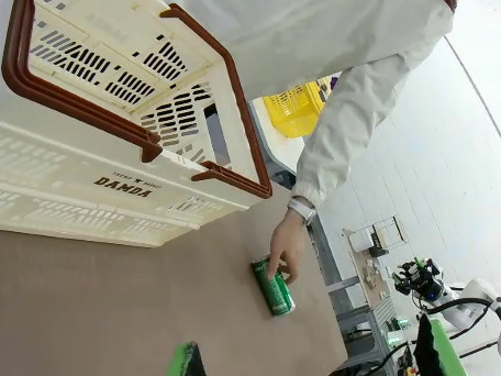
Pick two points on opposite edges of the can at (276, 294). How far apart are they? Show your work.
Actual size: about 12.9 cm
Edges: (262, 260), (285, 314)
Size in the image = sqrt((285 - 262)^2 + (314 - 260)^2) = 59 px
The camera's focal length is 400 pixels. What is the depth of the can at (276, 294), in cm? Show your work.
Depth = focal length * actual size / size in the image = 400 * 12.9 / 59 = 87.5 cm
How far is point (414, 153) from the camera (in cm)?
429.9
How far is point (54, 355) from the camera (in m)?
0.35
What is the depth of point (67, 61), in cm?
45.1
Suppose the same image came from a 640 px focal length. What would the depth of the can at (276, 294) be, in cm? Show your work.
Depth = focal length * actual size / size in the image = 640 * 12.9 / 59 = 139.9 cm
